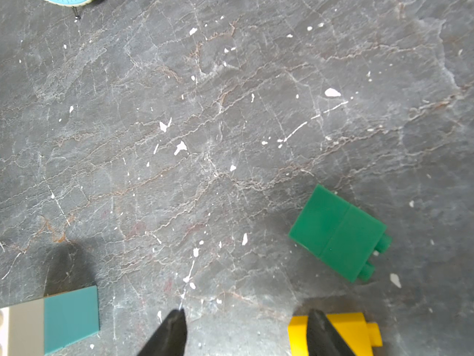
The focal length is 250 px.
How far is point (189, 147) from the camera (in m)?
0.183
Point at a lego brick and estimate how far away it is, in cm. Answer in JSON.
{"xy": [72, 322], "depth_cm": 17.2}
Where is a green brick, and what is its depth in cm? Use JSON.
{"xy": [341, 233], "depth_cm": 12.6}
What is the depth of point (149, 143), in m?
0.196
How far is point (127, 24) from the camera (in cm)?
22.4
